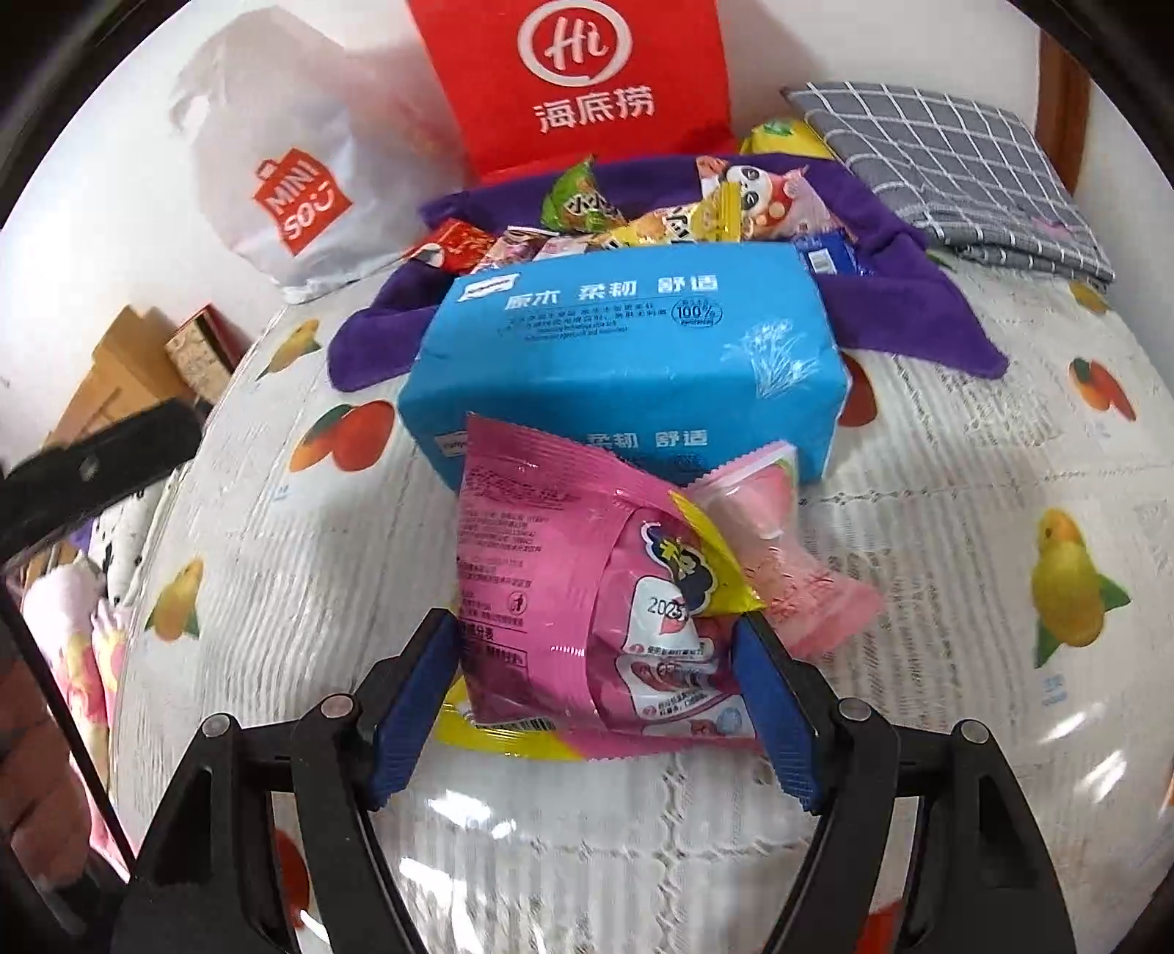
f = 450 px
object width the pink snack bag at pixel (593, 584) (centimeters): 7.2
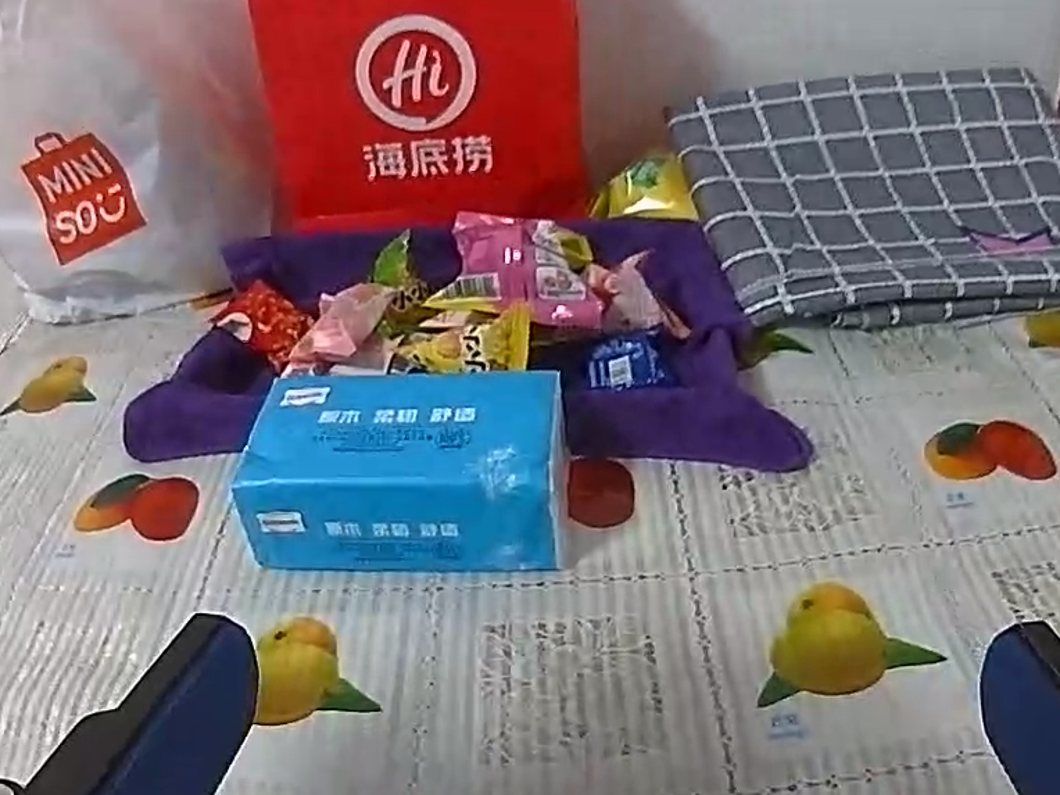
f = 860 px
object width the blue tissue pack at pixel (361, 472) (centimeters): 9.7
